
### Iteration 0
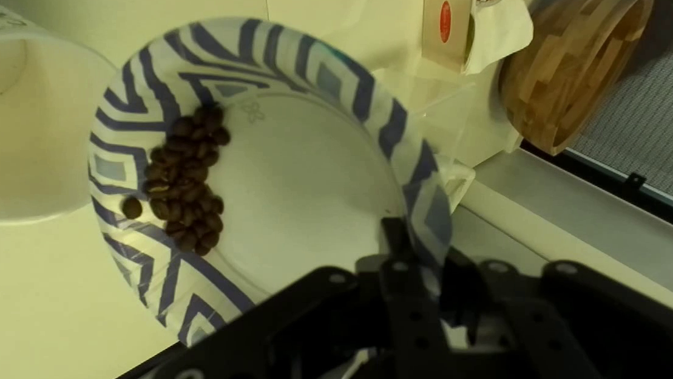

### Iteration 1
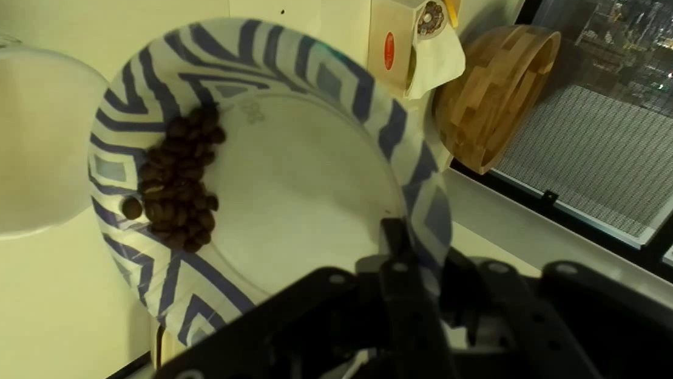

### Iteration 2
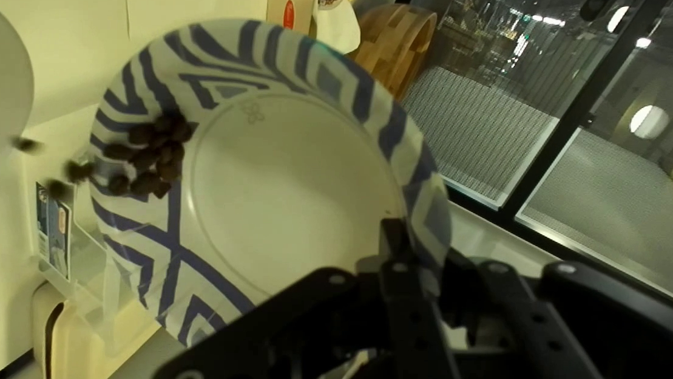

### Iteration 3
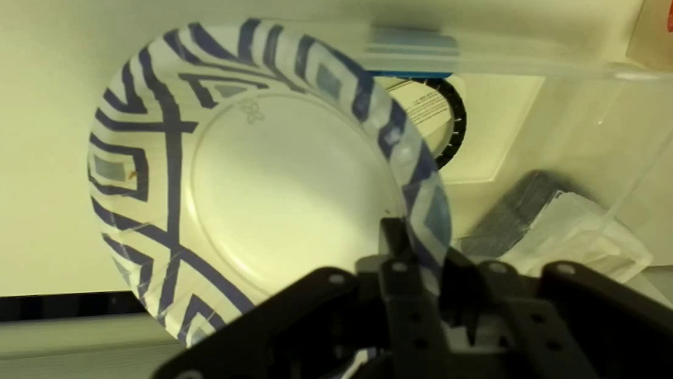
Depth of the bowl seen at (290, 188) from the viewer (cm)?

19.9

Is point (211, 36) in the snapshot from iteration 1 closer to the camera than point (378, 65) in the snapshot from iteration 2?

Yes.

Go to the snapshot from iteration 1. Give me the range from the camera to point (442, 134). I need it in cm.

89.8

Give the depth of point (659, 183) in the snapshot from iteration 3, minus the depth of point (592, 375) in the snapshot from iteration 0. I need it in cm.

50.9

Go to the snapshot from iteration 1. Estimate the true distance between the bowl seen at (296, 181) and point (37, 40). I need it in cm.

20.9

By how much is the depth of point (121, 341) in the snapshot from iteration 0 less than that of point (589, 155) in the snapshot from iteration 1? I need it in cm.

59.5

